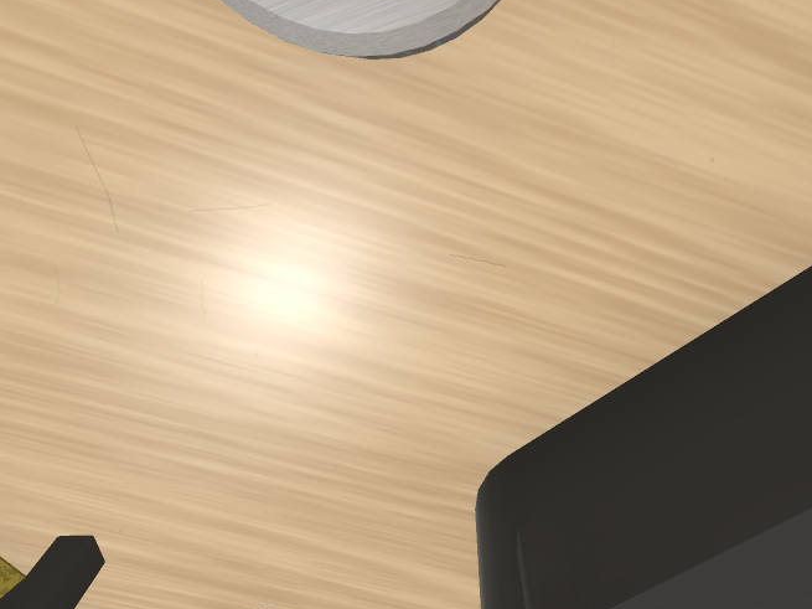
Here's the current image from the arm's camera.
The forward offset of the bin @ (725, 474) from the gripper's fingertips along the tool axis is 2 cm.
Distance from the claw tips to point (127, 285) is estimated at 11 cm.
Point (216, 238) sits 9 cm from the gripper's fingertips.
The forward distance from the fingertips along the gripper's axis to point (320, 378) is 7 cm.
The lateral move that lines the hand up with the bin @ (725, 474) is 10 cm right.
